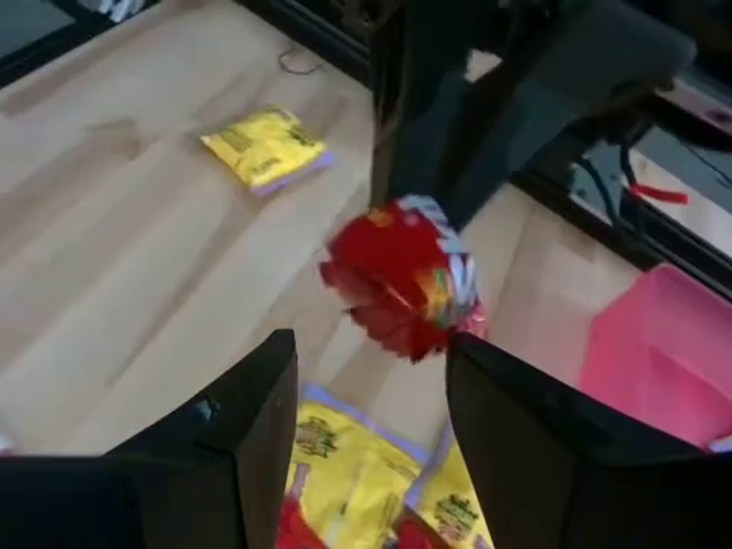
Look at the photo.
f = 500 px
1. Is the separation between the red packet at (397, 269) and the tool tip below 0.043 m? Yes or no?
Yes
